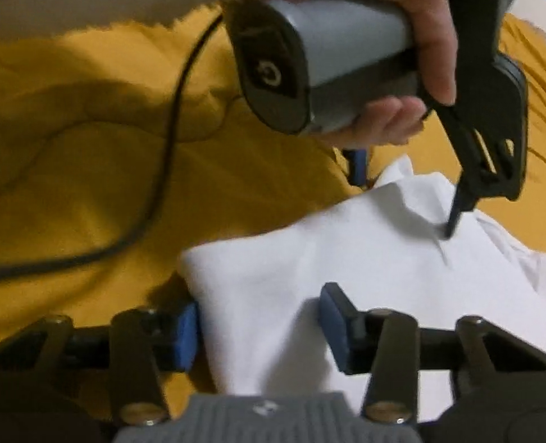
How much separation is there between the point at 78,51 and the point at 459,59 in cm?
20.0

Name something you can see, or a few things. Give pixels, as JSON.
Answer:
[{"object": "black cable", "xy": [164, 167]}]

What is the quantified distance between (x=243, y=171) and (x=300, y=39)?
0.09m

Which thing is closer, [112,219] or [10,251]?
[10,251]

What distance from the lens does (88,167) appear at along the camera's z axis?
0.16m

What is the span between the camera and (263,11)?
0.14 m

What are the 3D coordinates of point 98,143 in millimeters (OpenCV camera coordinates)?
(-77, -34, 174)

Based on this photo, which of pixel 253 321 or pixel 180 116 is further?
pixel 180 116

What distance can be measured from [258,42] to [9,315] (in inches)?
5.13

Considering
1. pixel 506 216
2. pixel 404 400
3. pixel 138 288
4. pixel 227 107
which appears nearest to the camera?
pixel 404 400

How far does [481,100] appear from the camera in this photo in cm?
20.4

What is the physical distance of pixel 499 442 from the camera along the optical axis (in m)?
0.05

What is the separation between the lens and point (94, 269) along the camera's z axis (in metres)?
0.14

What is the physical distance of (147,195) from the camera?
0.17 metres

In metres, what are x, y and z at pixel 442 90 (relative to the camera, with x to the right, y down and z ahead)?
(0.083, -0.063, 0.189)

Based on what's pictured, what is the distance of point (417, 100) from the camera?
0.20 m

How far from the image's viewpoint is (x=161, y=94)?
0.689ft
